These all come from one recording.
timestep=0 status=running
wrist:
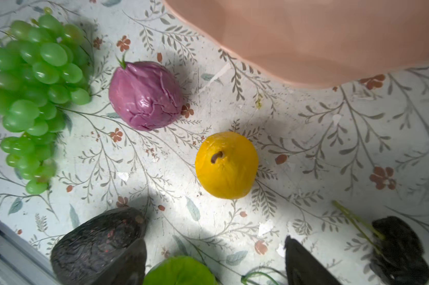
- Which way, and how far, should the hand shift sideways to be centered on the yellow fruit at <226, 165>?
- For the yellow fruit at <226, 165>: 0.7 cm right.
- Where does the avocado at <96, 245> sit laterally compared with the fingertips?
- Something like 10.0 cm left.
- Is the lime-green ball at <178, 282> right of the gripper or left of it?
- From what I can see, left.
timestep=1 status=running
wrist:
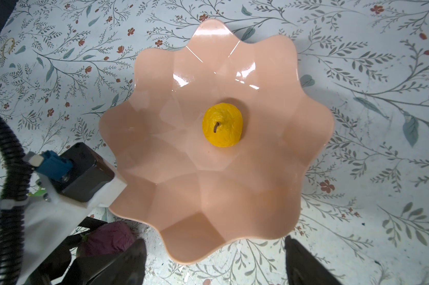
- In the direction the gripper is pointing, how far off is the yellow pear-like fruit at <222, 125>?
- 13.0 cm in the pointing direction.
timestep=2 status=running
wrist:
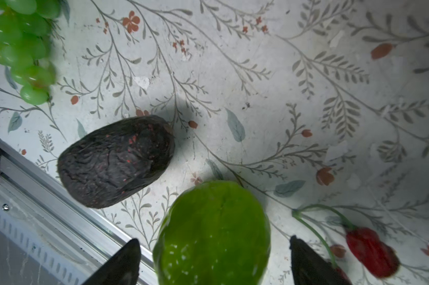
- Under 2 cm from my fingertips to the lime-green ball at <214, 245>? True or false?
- true
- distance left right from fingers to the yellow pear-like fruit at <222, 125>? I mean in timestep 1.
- 0.9 cm right, roughly.
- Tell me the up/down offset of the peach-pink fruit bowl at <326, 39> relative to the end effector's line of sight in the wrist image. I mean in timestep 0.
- Roughly 9.8 cm up.
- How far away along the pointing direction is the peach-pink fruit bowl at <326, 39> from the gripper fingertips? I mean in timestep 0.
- The peach-pink fruit bowl at <326, 39>: 8.7 cm.
